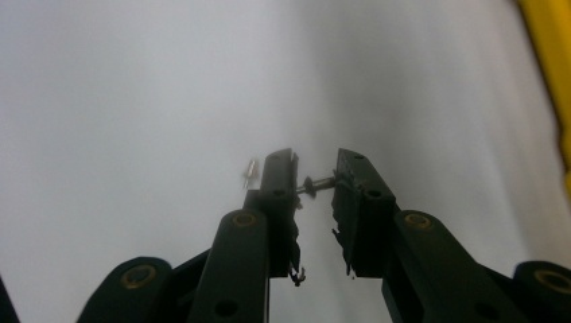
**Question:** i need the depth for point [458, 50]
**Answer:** Its depth is about 17.6 cm.

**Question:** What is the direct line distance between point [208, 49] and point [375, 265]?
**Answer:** They're about 14.7 cm apart.

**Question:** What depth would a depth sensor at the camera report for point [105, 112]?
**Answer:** I'd say 16.7 cm.

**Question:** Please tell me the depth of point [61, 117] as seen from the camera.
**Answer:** Looks like 16.6 cm.

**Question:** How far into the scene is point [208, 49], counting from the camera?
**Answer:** Estimated at 16.9 cm.

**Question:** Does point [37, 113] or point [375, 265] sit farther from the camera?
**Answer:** It would be point [37, 113].

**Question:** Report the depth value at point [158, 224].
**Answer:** Its depth is about 17.1 cm.

